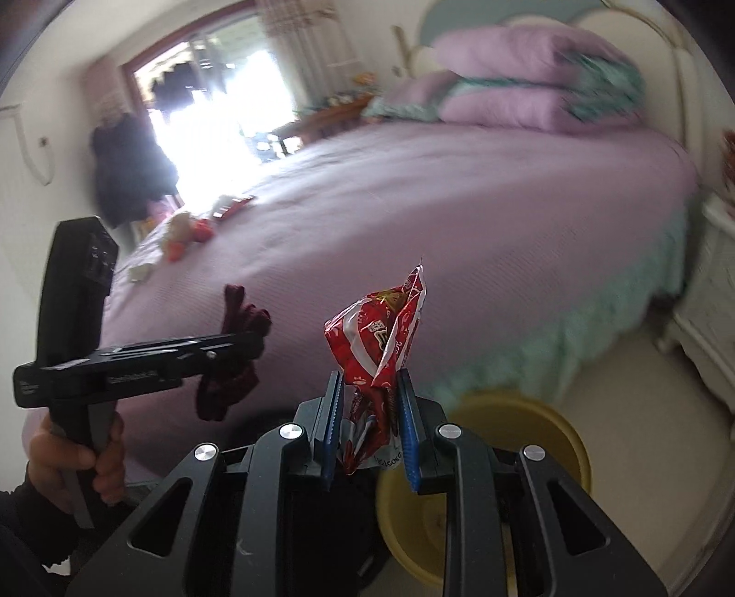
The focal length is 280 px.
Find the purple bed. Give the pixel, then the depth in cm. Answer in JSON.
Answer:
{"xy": [460, 207], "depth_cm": 28.3}

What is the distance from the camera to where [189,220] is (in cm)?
44.9

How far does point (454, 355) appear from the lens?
0.27 m

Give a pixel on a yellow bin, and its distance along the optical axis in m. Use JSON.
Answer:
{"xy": [519, 441], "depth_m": 0.383}

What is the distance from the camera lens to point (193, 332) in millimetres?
245

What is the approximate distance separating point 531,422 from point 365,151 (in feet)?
2.49

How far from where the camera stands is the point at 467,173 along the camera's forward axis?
35.5 cm

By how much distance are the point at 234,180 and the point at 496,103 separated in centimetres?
142.9

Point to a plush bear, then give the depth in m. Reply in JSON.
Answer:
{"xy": [182, 230], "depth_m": 0.438}

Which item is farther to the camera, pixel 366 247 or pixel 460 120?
pixel 460 120

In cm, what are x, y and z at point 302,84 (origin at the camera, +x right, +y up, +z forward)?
(-58.7, 205.9, 192.4)

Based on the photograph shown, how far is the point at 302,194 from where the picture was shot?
1.644 feet

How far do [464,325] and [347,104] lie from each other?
2.35 meters

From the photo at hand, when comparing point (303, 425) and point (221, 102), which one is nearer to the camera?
point (303, 425)

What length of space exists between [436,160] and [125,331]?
1.897 ft

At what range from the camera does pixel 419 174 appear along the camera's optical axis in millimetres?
396

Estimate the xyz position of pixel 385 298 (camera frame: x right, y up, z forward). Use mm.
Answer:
(9, 5, 136)

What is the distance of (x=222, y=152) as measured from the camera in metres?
2.32

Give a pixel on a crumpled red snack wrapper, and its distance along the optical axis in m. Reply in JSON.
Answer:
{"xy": [381, 335], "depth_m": 0.123}

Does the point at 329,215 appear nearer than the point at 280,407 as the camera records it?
No

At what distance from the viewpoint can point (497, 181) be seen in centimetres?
31.1
